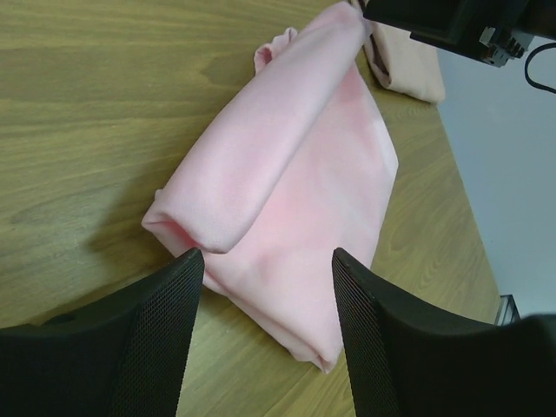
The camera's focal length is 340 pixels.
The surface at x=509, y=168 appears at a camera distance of 24.8in.
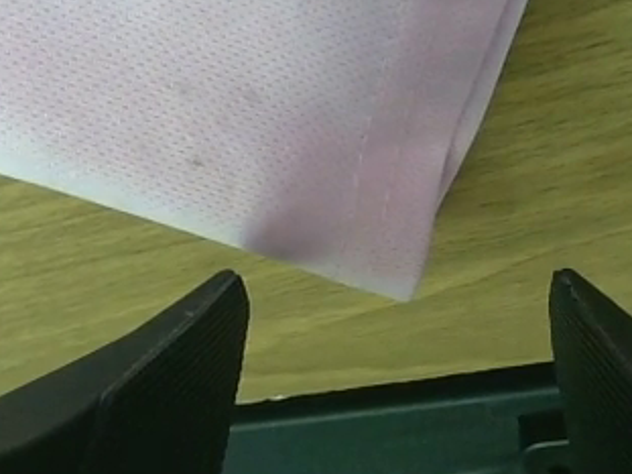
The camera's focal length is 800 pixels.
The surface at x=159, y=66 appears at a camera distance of 5.8in.
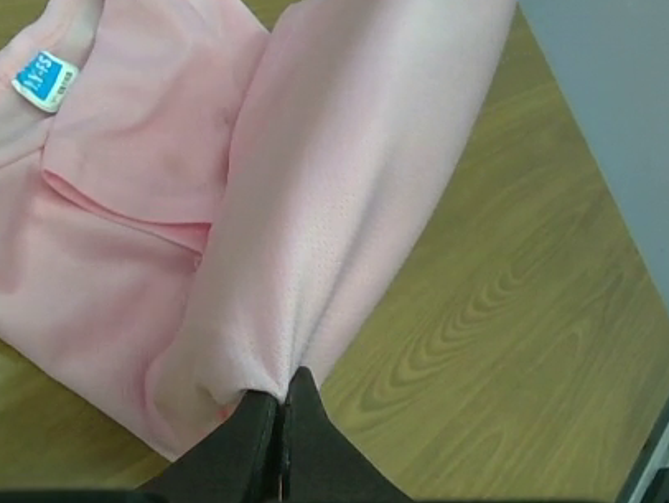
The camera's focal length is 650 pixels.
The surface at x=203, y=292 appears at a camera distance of 6.3in.
